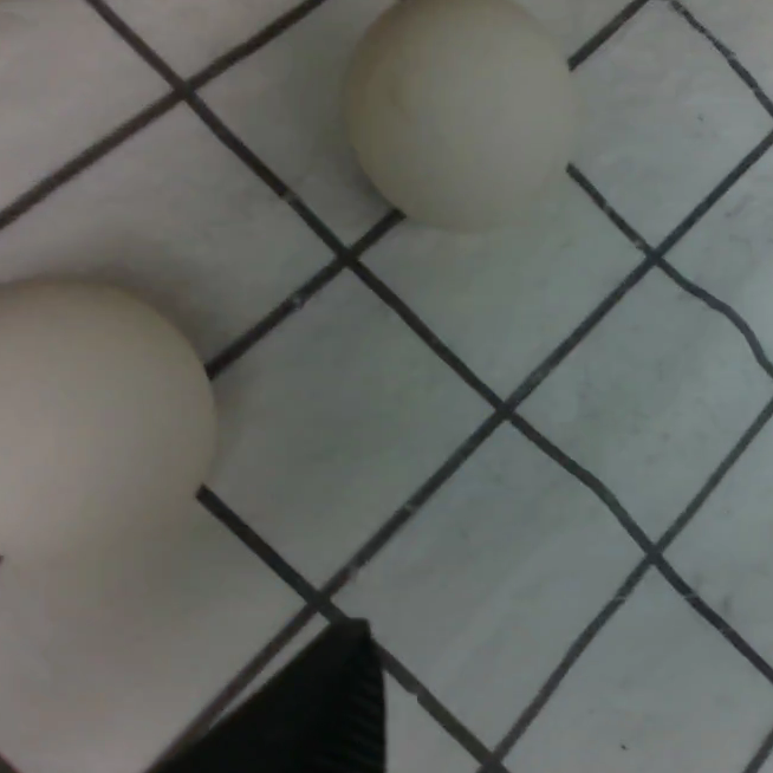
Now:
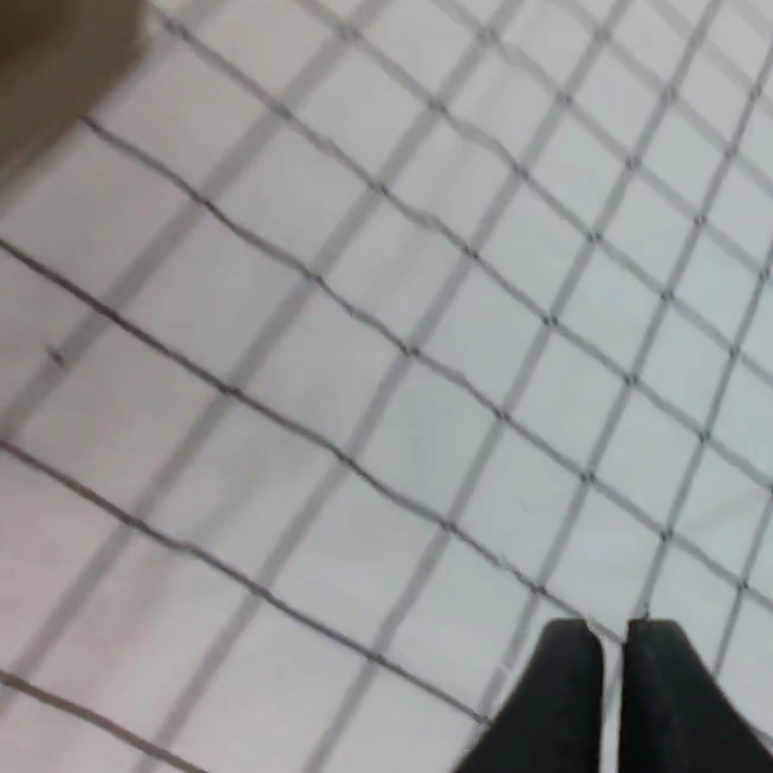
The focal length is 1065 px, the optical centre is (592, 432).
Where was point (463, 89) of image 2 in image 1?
out of view
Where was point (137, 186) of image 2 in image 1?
out of view
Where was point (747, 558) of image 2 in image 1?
out of view
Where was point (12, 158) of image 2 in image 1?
out of view
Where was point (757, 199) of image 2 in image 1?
out of view
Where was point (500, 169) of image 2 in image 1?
out of view
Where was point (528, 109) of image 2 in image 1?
out of view
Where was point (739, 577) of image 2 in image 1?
out of view
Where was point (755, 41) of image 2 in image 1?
out of view
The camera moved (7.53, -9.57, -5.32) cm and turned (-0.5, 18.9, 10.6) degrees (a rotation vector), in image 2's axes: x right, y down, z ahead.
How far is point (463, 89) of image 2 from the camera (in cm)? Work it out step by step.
Match in image 1: out of view, so can't triangulate
Depth ≈ 44.6 cm
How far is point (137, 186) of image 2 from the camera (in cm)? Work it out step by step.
Match in image 1: out of view, so can't triangulate
Depth ≈ 33.7 cm
